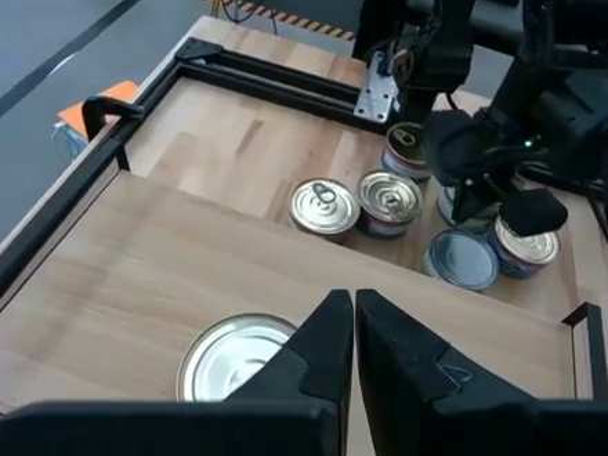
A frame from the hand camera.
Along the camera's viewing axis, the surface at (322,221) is 518 millimetres out.
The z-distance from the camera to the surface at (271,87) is 703 millimetres.
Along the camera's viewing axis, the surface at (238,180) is 598 millimetres out.
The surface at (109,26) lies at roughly 2173 millimetres from the camera.
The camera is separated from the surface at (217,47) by 738 millimetres.
